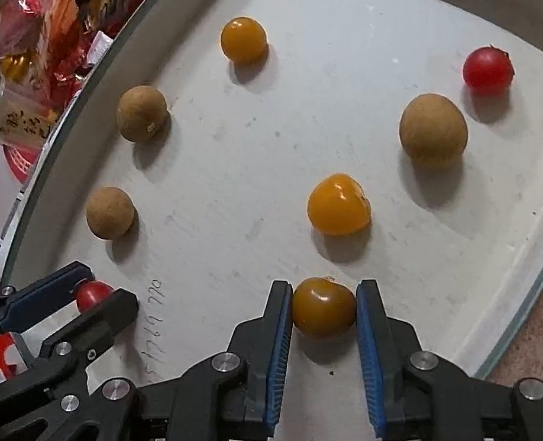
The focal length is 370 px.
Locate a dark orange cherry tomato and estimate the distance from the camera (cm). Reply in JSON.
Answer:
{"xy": [323, 307], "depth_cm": 11.2}

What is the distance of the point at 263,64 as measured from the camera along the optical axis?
0.159 meters

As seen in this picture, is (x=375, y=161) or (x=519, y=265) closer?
(x=519, y=265)

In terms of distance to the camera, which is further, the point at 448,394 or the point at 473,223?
the point at 473,223

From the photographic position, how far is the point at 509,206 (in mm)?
112

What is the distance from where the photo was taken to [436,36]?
0.130 m

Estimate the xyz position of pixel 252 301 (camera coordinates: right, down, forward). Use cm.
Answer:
(-0.8, 3.3, 14.4)

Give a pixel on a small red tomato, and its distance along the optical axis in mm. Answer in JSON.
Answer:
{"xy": [488, 68], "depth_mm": 106}

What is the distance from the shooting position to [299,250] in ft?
0.457

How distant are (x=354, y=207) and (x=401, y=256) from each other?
0.090 ft

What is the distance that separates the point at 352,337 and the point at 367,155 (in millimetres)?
69

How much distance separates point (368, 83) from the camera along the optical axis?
0.454ft

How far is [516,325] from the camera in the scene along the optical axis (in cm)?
8.2

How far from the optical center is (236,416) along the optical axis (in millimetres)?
68

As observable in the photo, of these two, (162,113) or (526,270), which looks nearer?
(526,270)

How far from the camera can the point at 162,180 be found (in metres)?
0.170

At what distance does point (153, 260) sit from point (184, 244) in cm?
2.0

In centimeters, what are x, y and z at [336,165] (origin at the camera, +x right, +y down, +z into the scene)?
(2.5, -2.1, 13.8)
